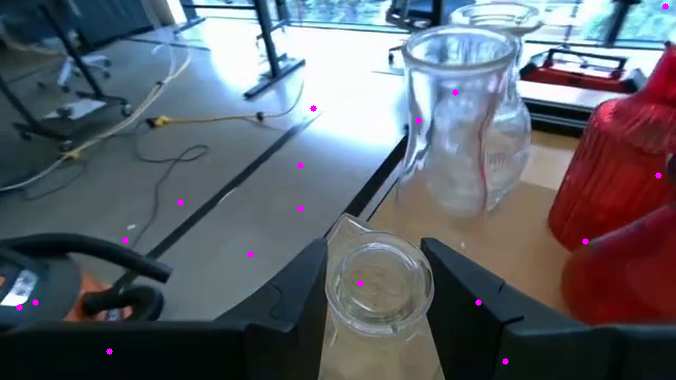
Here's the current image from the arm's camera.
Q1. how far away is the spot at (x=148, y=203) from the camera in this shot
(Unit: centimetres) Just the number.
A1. 186.9

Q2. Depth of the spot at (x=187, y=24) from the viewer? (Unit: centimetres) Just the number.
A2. 423.2

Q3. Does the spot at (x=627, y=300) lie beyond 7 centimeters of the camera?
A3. Yep

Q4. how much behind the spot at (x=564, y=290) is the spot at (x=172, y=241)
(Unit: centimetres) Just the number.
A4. 144.0

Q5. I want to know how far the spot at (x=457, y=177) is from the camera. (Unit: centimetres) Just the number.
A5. 21.9

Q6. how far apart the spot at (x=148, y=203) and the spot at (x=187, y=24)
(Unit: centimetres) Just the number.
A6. 331.5

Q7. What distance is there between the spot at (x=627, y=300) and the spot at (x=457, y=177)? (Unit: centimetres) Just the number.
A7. 10.4

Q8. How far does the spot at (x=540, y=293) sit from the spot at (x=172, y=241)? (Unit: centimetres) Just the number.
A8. 170.7

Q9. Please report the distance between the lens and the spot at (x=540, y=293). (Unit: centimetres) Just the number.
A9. 20.5

